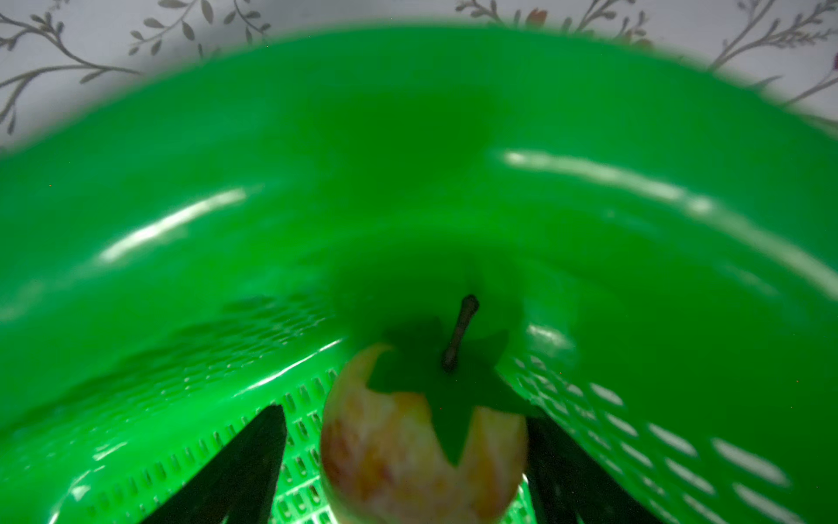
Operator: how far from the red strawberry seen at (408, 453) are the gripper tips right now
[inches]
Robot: The red strawberry seen at (408, 453) is 1.0 inches away.
